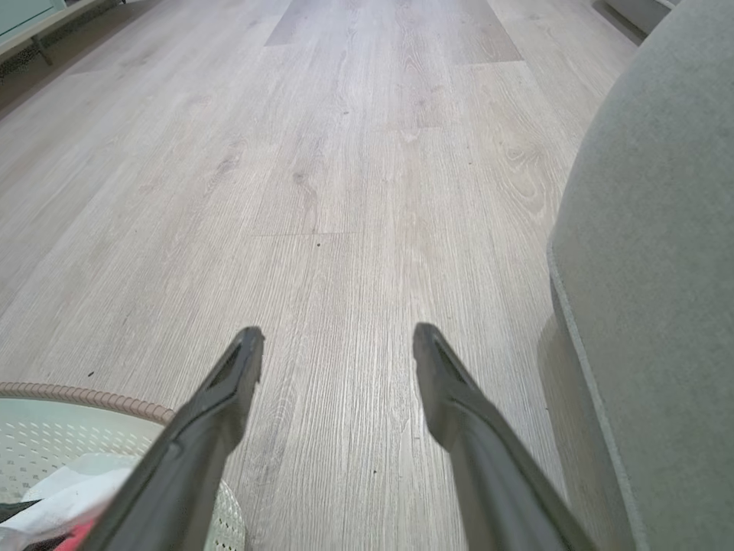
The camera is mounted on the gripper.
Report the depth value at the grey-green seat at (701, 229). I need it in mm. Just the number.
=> 185
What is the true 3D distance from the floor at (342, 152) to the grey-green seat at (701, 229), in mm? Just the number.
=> 645
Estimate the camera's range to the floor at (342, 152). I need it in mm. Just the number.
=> 755
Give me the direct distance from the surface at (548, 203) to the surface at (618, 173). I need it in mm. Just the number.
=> 364
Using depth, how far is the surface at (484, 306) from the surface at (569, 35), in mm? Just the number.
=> 939
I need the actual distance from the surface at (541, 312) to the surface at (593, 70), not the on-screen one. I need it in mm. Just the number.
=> 711
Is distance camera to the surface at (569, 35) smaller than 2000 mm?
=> yes
